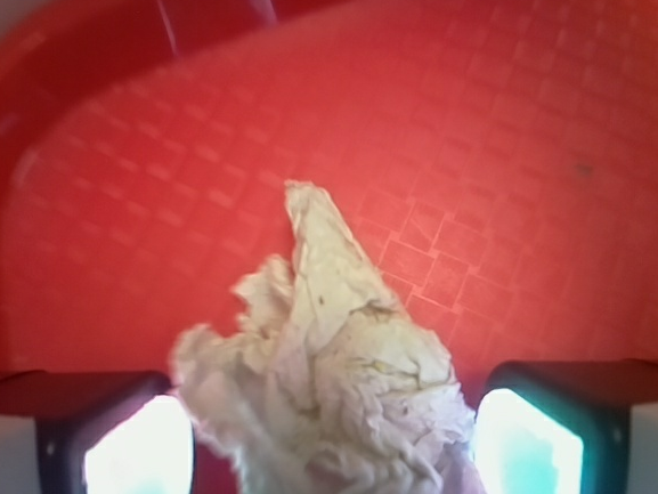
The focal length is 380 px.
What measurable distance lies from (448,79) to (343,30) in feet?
0.097

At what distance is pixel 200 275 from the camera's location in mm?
85

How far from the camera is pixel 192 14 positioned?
3.68 inches

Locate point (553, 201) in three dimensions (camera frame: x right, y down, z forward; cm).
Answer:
(5.0, -1.0, 8.3)

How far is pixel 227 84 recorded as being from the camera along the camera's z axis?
0.095 m

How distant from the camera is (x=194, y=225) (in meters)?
0.088

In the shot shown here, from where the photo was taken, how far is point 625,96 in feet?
0.286

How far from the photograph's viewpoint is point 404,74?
0.092 meters

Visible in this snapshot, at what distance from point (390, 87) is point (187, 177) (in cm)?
5.4

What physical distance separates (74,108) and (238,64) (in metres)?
0.046

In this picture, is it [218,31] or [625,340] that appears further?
[218,31]

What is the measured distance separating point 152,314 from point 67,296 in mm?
23

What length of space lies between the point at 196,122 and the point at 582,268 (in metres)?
0.095

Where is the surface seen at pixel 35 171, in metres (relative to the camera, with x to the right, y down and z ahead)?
(-0.078, -0.020, 0.093)

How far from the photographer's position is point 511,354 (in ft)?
0.251

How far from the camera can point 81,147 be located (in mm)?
94

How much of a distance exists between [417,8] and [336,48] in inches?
0.93

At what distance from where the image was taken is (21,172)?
0.305ft

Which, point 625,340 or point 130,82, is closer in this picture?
point 625,340

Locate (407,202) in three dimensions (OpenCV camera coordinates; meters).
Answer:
(0.018, -0.010, 0.085)
